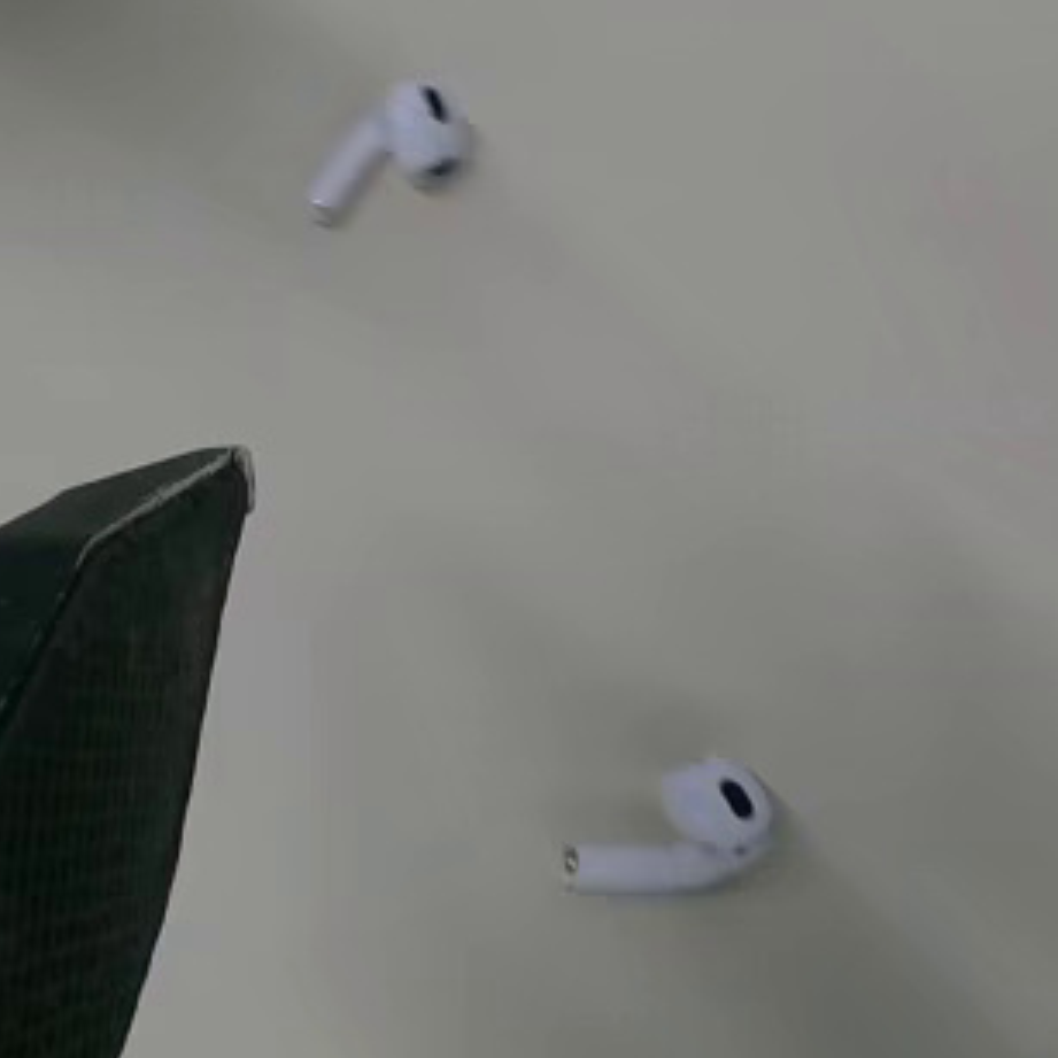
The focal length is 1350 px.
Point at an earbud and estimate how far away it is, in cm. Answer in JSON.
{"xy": [718, 801], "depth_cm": 19.3}
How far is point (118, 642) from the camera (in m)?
0.08
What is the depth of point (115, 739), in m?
0.07
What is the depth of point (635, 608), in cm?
20.3
